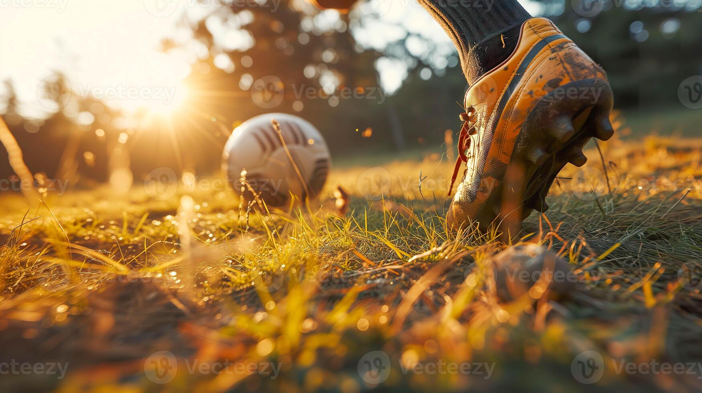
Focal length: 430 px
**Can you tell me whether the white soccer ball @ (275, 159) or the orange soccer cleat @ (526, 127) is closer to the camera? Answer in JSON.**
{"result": "orange soccer cleat"}

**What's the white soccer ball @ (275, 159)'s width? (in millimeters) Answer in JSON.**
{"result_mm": 231}

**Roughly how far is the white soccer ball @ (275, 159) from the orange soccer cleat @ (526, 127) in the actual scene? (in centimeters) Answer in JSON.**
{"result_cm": 59.5}

